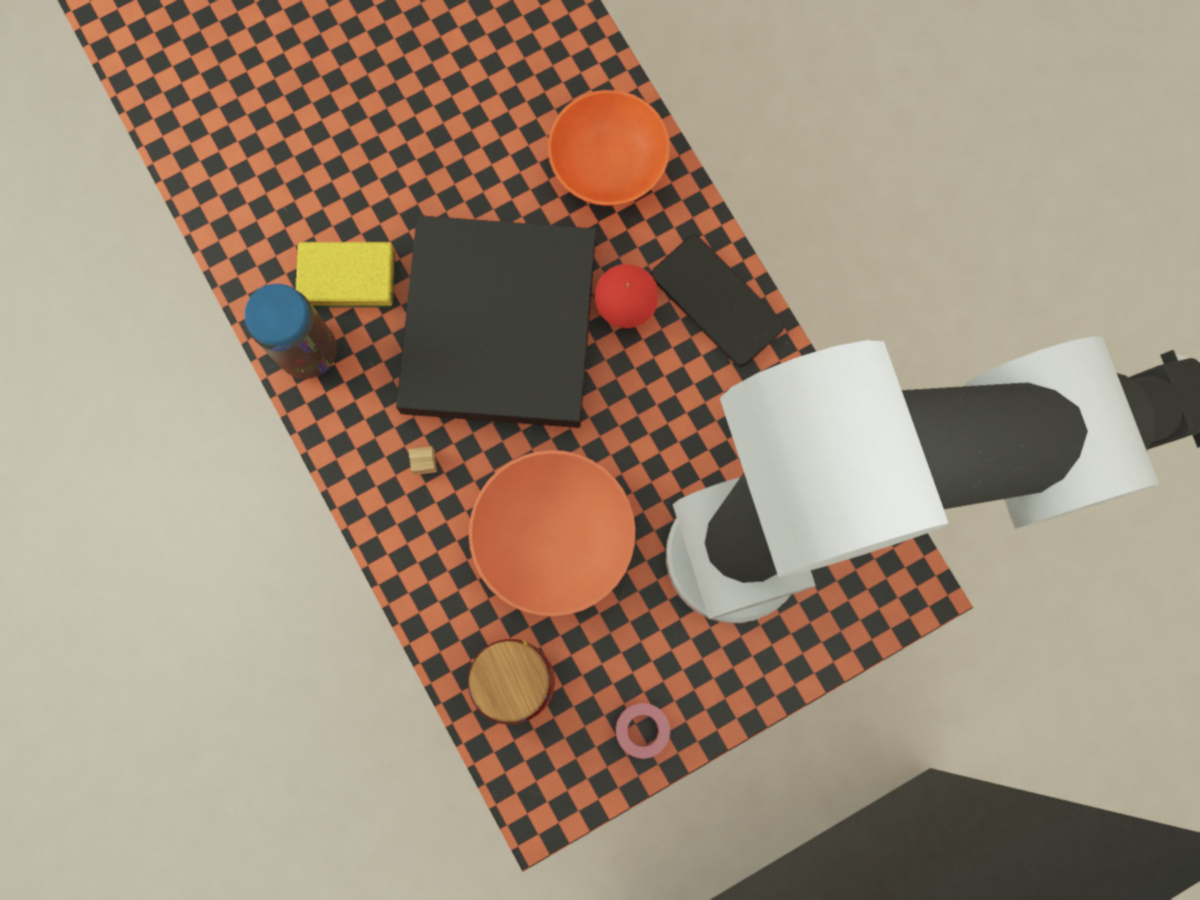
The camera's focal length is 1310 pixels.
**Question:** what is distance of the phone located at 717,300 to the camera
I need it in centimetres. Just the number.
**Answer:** 142

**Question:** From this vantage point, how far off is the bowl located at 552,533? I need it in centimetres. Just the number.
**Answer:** 138

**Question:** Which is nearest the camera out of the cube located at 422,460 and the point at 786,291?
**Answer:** cube located at 422,460

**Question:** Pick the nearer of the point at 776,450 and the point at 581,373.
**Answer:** point at 776,450

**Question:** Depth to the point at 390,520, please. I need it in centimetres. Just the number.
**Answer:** 139

